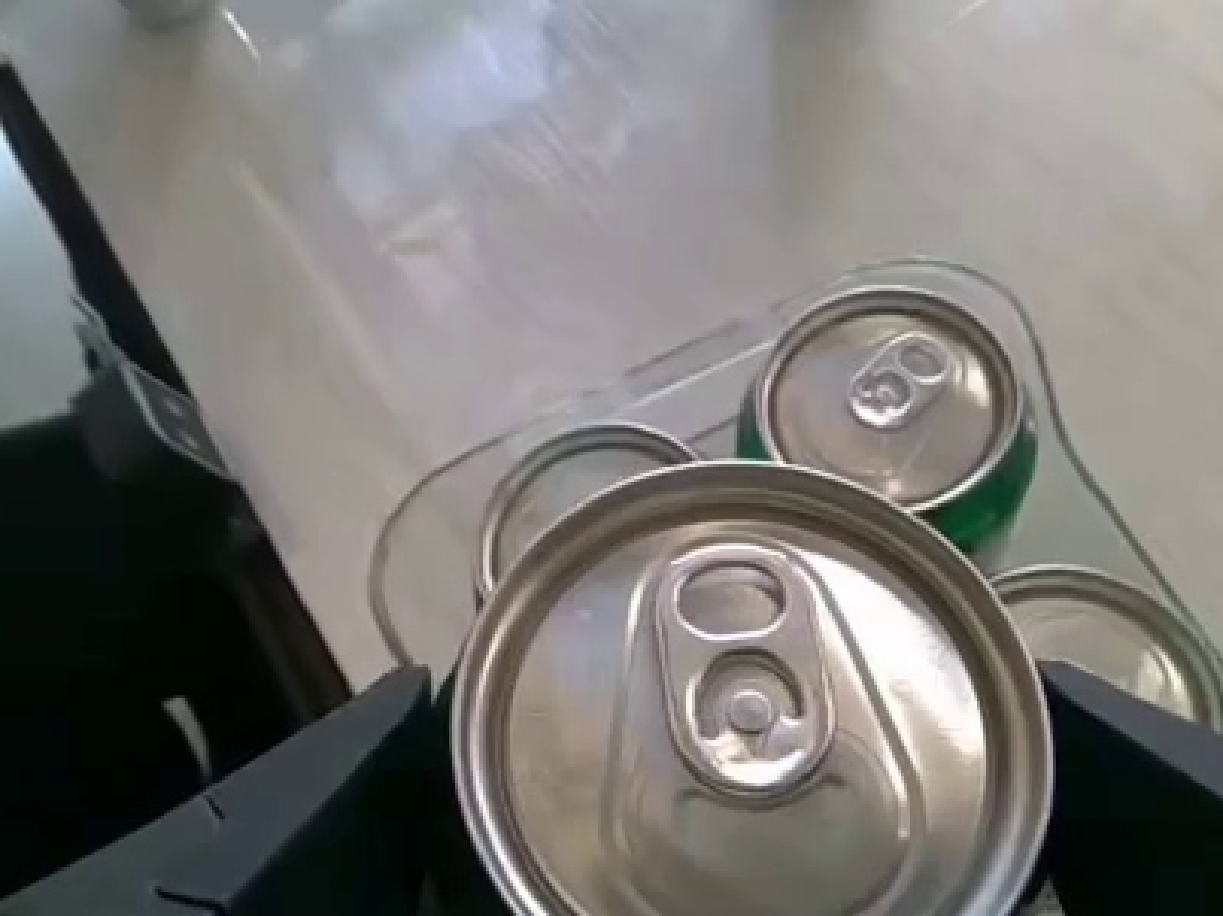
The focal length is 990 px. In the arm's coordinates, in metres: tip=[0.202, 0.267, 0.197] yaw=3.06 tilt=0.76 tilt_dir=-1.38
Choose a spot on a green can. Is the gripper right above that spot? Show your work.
Green can: pixel (887, 404)
Spot straight below the gripper: (734, 709)
Gap right in the picture: about 0.022 m
Gap up in the picture: about 0.081 m
Picture right, in the arm's axes = (cos(yaw), sin(yaw)) = (cos(3.06), sin(3.06)) = (-0.997, 0.082)
Picture up, in the arm's axes = (-sin(yaw), cos(yaw)) = (-0.082, -0.997)
Move = gap right * picture right + gap up * picture up = 0.022 * (-0.997, 0.082) + 0.081 * (-0.082, -0.997) = (-0.029, -0.079) m
Target = tip + move = (0.202, 0.267) + (-0.029, -0.079) = (0.173, 0.188) m
Length of the move = sqrt((-0.029)^2 + (-0.079)^2) = 0.084 m
Lined up (within 0.02 m)? 0.084 >= 0.02, so no
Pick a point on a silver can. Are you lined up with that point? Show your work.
Silver can: pixel (754, 747)
Spot straight below the gripper: (734, 709)
Gap right in the picture: about 0.005 m
Gap up in the picture: about -0.008 m
Picture right, in the arm's axes = (cos(yaw), sin(yaw)) = (cos(3.06), sin(3.06)) = (-0.997, 0.082)
Picture up, in the arm's axes = (-sin(yaw), cos(yaw)) = (-0.082, -0.997)
Move = gap right * picture right + gap up * picture up = 0.005 * (-0.997, 0.082) + (-0.008) * (-0.082, -0.997) = (-0.004, 0.008) m
Target = tip + move = (0.202, 0.267) + (-0.004, 0.008) = (0.198, 0.275) m
Length of the move = sqrt((-0.004)^2 + 0.008^2) = 0.009 m
Lined up (within 0.02 m)? 0.009 < 0.02, so yes
